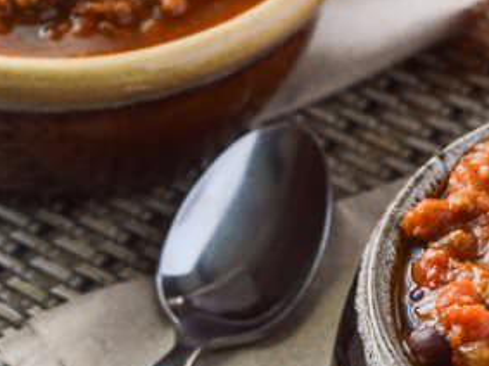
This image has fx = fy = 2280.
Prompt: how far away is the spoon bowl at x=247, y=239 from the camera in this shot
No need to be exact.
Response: 48 centimetres

